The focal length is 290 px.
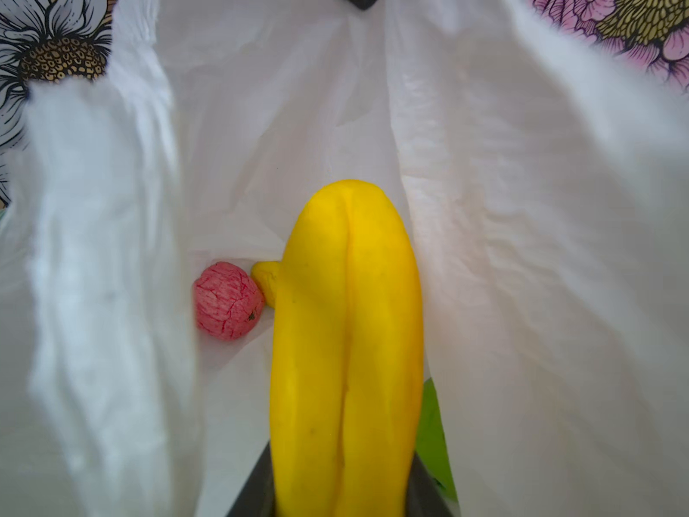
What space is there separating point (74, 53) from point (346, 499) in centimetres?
59.2

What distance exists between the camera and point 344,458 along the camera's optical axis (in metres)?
0.061

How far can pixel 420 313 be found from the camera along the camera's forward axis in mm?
78

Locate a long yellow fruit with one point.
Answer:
(346, 335)

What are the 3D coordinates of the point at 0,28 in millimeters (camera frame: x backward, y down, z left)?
(-351, -256, 410)

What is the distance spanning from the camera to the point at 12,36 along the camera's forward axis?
36.0 centimetres

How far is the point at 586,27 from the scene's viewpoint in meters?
0.375

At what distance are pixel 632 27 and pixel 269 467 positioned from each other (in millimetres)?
530

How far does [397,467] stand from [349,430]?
13mm

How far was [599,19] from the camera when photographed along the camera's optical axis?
1.201ft

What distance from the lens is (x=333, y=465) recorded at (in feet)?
0.197

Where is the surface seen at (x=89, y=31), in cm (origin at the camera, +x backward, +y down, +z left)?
(-40.2, -28.8, 34.7)

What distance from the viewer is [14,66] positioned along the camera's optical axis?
37.1 centimetres

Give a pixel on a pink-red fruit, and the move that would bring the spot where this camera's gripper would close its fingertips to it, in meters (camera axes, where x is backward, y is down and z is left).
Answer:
[228,300], offset (-0.142, -0.022, 0.092)

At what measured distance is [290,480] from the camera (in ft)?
0.197
